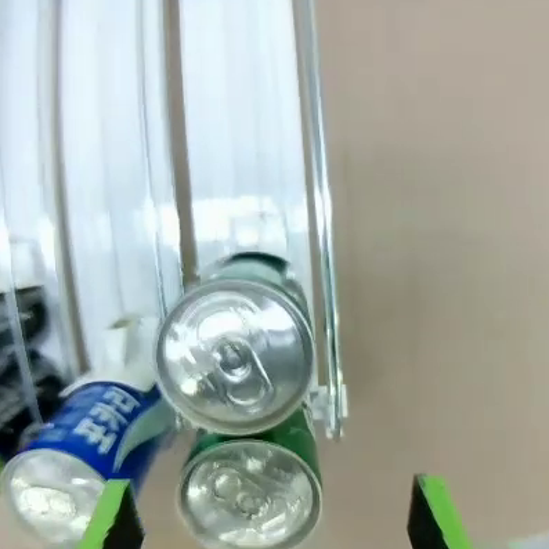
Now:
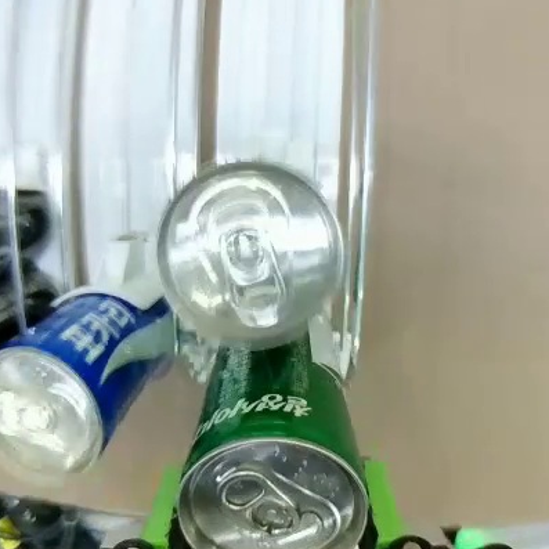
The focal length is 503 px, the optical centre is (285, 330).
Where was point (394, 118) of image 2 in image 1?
[358, 180]
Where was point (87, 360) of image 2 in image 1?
[101, 450]
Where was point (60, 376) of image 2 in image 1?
[78, 471]
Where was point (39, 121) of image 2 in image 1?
[26, 216]
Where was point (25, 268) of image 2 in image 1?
[31, 359]
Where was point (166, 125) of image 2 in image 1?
[146, 211]
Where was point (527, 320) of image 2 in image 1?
[506, 351]
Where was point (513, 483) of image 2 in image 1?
[512, 502]
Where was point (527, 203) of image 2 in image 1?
[494, 243]
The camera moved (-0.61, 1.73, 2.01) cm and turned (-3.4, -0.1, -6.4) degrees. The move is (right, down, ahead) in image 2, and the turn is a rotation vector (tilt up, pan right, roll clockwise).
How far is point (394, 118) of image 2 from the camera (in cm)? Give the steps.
Match in image 1: (358, 180)
Lens distortion: too large to triangulate
Estimated depth ~ 24.6 cm
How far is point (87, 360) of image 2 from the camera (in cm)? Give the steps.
Match in image 1: (101, 450)
Lens distortion: too large to triangulate
Estimated depth ~ 15.9 cm
